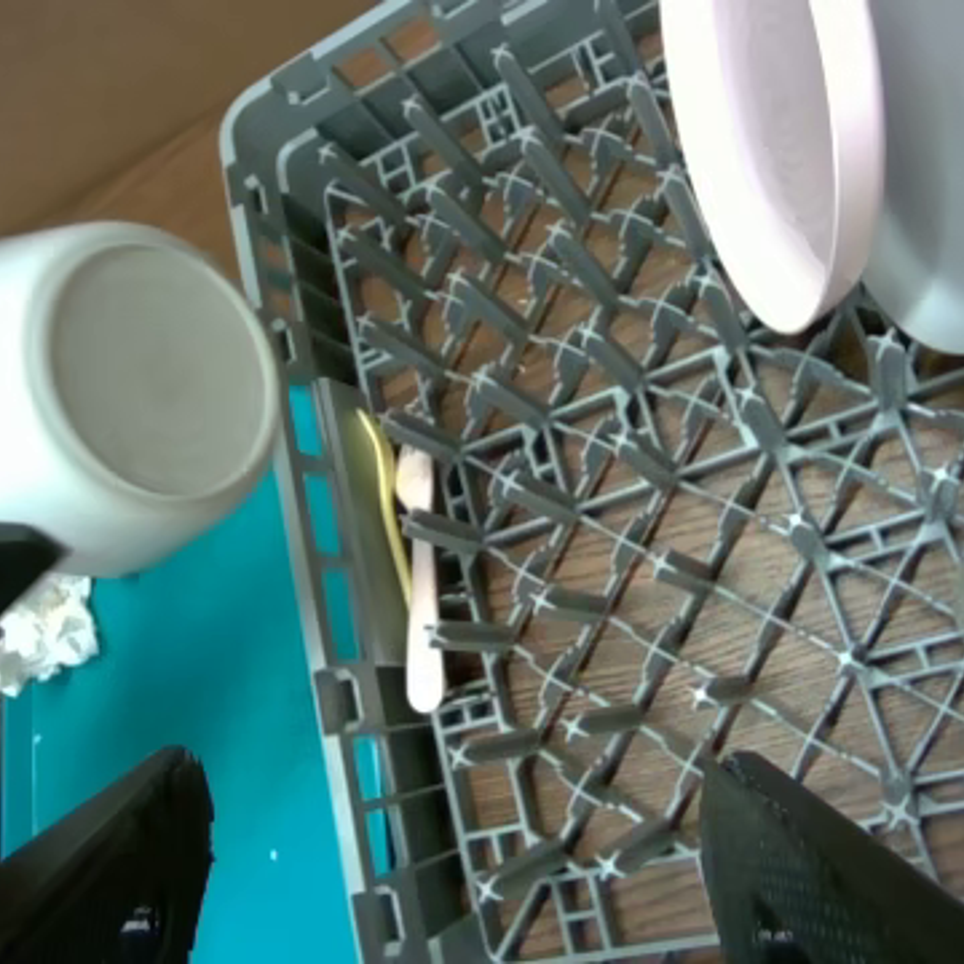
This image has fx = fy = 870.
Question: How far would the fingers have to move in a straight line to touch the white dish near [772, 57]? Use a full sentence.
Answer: The gap between the jaw tips and the white dish near [772, 57] is about 35.5 cm.

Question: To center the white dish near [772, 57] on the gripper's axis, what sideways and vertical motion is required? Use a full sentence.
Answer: In gripper coordinates, pointing the fingers straight at the white dish near [772, 57] calls for a shift of 12.8 cm right and 8.1 cm up.

